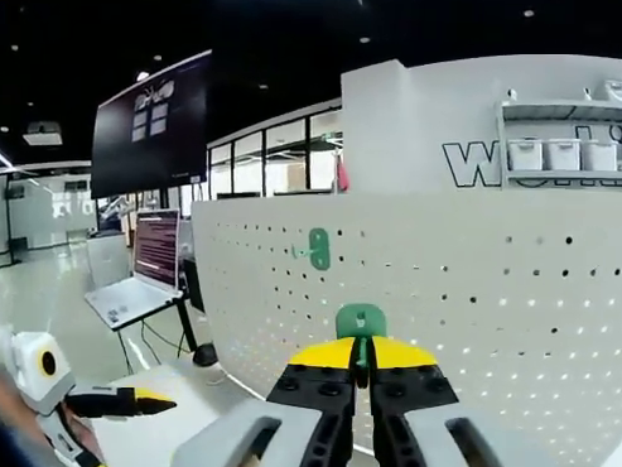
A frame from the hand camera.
* **the point at (382, 104) depth:** 251.4 centimetres
* **the point at (355, 328) depth:** 11.8 centimetres
* **the point at (430, 92) depth:** 230.5 centimetres
* **the point at (493, 321) depth:** 17.5 centimetres
* **the point at (573, 200) depth:** 12.2 centimetres
* **the point at (459, 57) depth:** 200.1 centimetres
* **real distance the point at (493, 321) to the point at (539, 196):** 10.9 centimetres
